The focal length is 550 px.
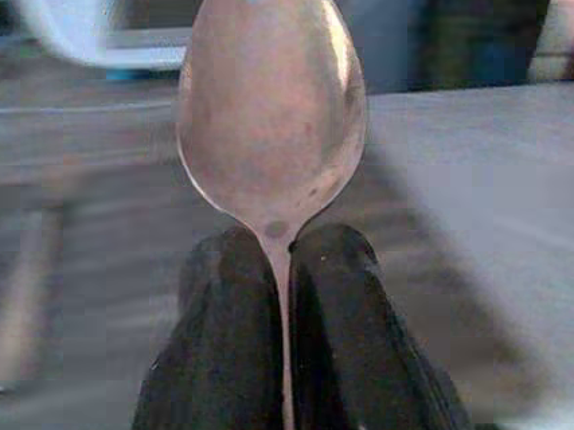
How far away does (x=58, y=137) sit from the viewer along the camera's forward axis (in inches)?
16.73

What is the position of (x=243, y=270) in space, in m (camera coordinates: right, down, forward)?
(-0.006, 0.008, 0.079)

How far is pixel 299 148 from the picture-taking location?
0.378 feet

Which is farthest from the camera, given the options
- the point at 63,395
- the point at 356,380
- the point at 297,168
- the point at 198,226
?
the point at 198,226

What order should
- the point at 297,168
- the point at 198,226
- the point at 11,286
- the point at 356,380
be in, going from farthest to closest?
the point at 198,226
the point at 11,286
the point at 297,168
the point at 356,380

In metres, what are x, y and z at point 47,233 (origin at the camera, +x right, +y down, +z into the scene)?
(-0.138, 0.010, 0.301)

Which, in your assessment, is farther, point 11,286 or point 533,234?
point 533,234

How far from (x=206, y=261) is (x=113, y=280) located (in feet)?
0.666

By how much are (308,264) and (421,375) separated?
0.083 feet

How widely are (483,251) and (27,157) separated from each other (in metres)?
0.317

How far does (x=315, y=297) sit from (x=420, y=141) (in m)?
0.392

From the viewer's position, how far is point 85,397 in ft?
0.679

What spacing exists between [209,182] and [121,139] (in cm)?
33.3

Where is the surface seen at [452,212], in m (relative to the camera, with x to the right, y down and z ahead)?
(0.102, -0.001, 0.349)

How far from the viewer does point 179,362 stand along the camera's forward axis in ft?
0.209

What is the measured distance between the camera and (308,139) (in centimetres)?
11.5

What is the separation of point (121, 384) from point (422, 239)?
186 millimetres

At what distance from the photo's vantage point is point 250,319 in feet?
0.226

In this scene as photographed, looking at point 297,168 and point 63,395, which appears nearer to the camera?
point 297,168

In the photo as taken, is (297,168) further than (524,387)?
No

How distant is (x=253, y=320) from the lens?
6.9cm

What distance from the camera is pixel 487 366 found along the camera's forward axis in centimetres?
23.6

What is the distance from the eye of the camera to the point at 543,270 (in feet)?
0.987
